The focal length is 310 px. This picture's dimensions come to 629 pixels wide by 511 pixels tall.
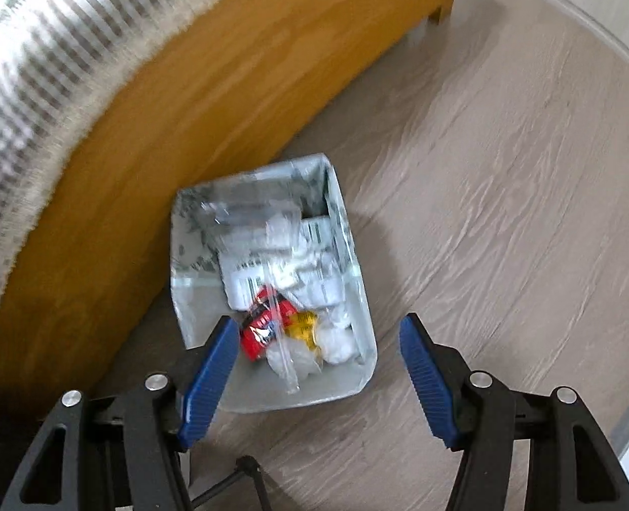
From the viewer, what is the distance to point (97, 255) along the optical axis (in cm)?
32.0

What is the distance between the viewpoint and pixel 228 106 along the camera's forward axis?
1.099 feet

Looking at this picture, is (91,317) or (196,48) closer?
(196,48)

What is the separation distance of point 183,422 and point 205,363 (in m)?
0.02

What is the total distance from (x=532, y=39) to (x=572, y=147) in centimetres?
34.7

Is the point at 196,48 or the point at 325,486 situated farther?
the point at 325,486

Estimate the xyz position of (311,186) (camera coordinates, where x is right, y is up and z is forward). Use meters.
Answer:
(-0.003, 0.080, 0.358)

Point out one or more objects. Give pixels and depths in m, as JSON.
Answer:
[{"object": "trash", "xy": [267, 325], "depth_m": 0.417}]

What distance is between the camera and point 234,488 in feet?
1.50

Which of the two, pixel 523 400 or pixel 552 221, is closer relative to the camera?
pixel 523 400

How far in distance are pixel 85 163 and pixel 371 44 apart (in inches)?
19.40

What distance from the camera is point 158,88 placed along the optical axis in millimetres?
240

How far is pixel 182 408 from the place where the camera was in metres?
0.07

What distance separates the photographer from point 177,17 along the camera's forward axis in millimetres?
191

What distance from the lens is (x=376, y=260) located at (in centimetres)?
49.2

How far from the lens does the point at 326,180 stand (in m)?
0.34

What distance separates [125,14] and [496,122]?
0.61 meters

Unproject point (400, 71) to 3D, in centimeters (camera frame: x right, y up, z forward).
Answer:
(17.8, 38.0, 54.7)
